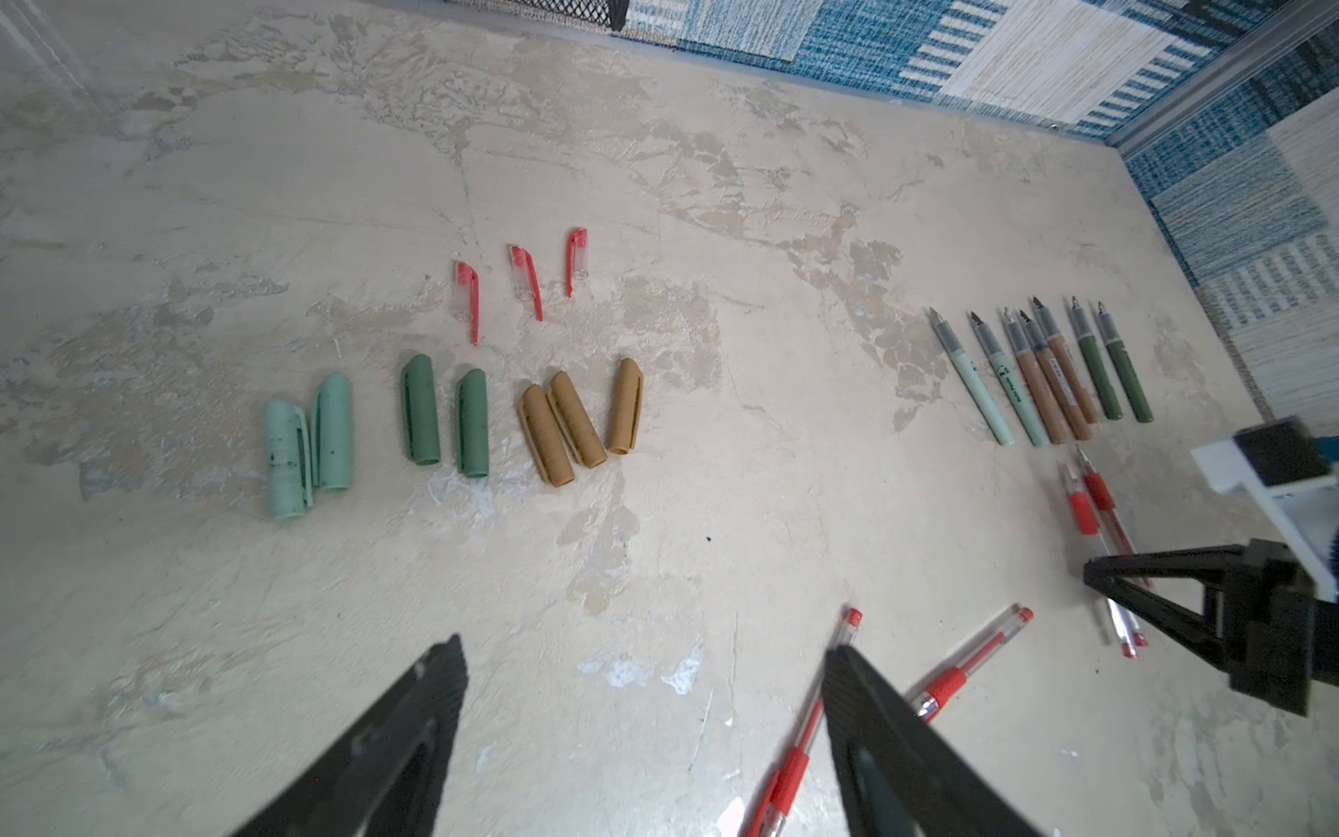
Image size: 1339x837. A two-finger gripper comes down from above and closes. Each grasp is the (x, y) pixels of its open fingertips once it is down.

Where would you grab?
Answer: [[524, 377], [600, 488]]

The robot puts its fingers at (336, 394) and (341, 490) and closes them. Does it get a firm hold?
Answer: No

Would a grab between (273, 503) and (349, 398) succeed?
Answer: No

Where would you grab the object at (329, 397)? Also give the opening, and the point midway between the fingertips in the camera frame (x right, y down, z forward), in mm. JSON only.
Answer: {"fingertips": [[243, 457], [377, 439]], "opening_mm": 59, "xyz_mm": [-170, 21, 242]}

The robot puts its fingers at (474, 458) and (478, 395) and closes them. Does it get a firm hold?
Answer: No

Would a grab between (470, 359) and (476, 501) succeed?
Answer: Yes

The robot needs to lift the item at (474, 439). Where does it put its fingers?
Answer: [[472, 498], [479, 361]]

